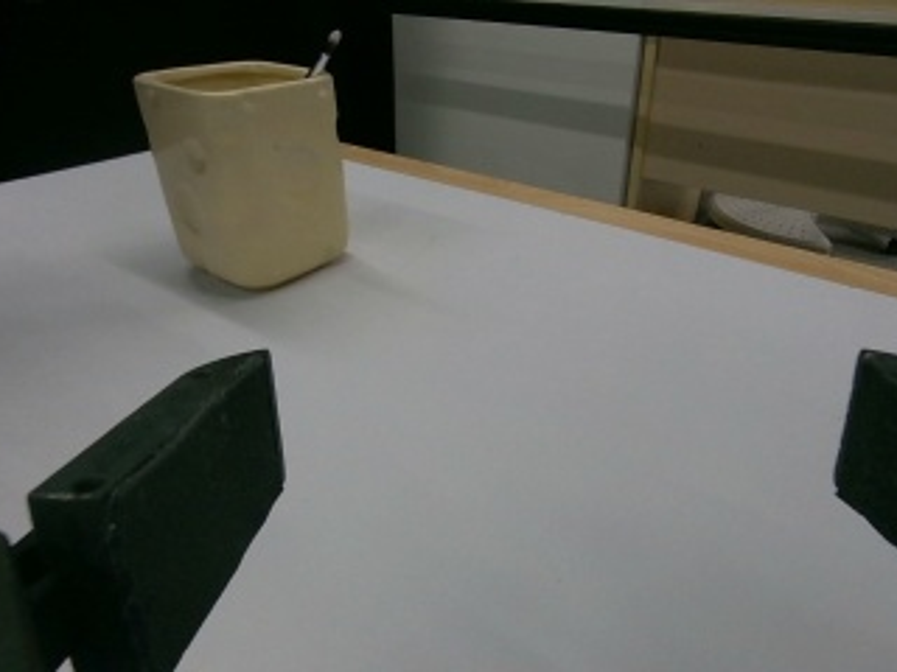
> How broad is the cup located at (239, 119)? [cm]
Around 10 cm.
